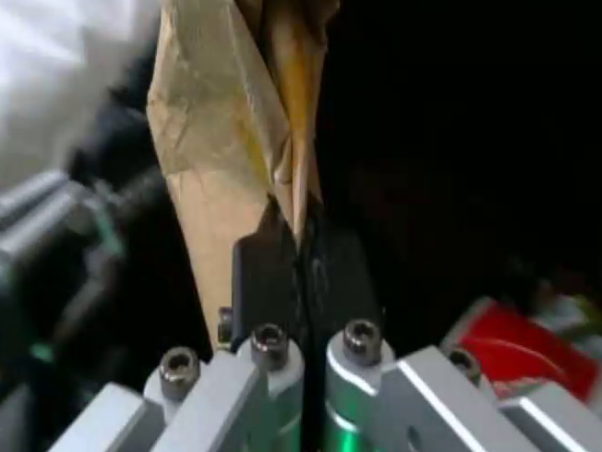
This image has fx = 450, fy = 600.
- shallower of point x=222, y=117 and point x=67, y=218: point x=222, y=117
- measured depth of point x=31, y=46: 17 in
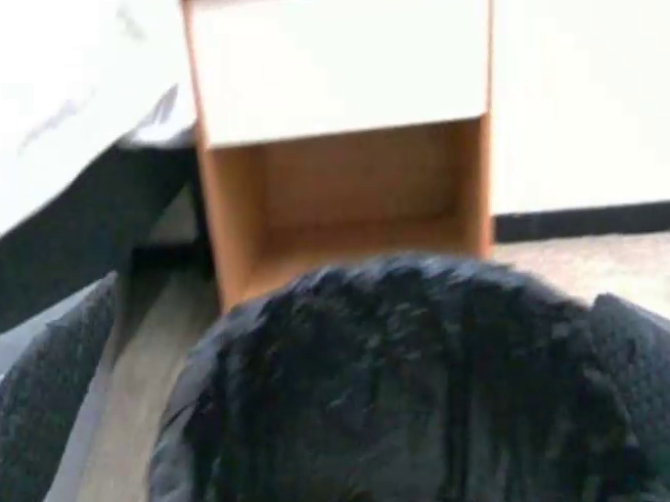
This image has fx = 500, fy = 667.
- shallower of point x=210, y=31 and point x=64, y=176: point x=64, y=176
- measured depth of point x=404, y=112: 26 in
